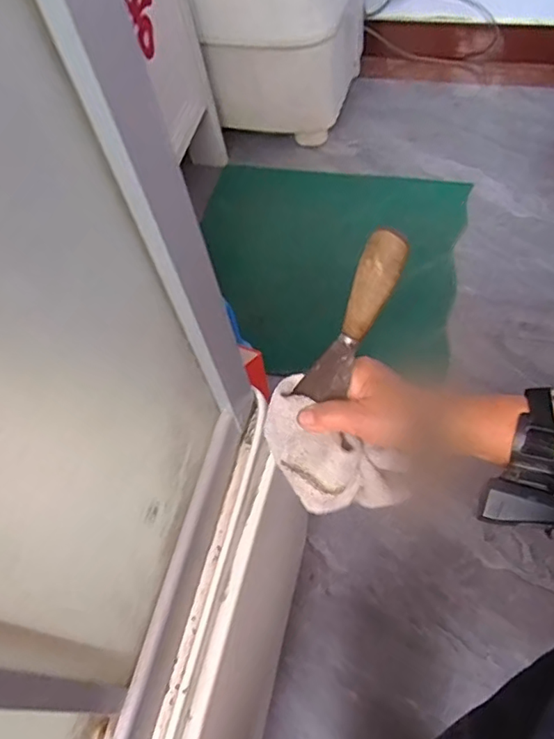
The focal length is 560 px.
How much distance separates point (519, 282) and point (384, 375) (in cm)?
85.8

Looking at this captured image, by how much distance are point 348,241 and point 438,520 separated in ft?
2.121

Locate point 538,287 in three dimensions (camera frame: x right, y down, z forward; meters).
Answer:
(0.546, -0.167, 1.148)

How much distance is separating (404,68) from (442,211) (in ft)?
2.073

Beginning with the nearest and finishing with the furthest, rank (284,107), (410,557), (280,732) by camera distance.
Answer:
(280,732), (410,557), (284,107)

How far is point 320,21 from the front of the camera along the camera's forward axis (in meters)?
1.325

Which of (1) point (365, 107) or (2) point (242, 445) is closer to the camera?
(2) point (242, 445)

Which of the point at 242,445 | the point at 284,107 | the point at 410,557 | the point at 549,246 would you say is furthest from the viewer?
the point at 284,107

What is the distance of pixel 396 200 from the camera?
4.225 ft

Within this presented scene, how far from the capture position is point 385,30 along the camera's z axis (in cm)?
162.3

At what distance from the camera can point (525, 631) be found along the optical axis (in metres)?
0.771

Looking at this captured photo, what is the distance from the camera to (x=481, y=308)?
43.84 inches

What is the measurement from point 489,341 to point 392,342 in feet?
0.613

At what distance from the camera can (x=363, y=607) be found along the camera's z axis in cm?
83.4

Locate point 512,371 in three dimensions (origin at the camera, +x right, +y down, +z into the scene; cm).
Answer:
(43.3, 0.6, 99.3)

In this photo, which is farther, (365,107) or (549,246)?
(365,107)

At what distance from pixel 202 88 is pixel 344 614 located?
1.171 metres

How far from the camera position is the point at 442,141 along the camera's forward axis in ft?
4.725

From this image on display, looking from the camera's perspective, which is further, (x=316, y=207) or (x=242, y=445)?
(x=316, y=207)

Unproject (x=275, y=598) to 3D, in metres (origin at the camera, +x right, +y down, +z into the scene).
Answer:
(-0.001, 0.365, 0.845)

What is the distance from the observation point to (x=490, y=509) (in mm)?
387

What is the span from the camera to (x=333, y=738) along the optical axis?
2.384 feet

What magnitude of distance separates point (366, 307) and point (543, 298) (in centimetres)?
87.3
